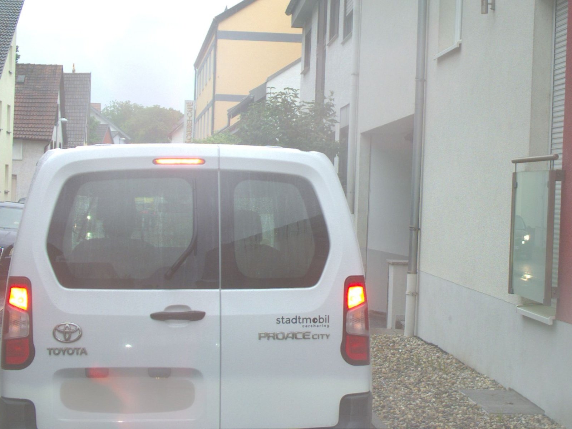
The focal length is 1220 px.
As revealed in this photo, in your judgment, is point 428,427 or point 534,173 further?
point 534,173

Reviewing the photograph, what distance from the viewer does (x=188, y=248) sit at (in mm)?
5563

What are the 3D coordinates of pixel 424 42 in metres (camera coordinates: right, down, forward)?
(1.66, -2.05, 14.69)

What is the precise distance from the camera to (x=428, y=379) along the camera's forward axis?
1072 cm

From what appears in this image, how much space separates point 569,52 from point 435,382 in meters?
3.07

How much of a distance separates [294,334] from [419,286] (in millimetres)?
8428

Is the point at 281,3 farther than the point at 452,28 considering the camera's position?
Yes

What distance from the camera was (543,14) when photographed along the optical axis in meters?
9.38

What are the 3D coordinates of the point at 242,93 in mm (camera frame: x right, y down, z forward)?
(-1948, -5313, 54307)

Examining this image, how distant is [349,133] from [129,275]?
57.1 feet

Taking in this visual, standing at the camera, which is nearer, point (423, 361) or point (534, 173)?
point (534, 173)

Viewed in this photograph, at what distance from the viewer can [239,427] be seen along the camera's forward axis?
5476 mm

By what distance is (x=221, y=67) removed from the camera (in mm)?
60337

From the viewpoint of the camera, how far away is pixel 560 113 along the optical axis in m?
9.37

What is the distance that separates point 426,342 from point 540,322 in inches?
179

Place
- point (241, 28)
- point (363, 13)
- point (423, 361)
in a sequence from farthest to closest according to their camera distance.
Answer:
point (241, 28), point (363, 13), point (423, 361)

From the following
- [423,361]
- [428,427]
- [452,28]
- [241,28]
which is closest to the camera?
[428,427]

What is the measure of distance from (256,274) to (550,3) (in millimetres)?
4758

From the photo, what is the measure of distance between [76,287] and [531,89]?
529 cm

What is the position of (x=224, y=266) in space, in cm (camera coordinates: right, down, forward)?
(-28, 23, 557)

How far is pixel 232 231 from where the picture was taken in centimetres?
556

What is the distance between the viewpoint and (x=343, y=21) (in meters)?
24.9

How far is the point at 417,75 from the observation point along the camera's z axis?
15175 millimetres
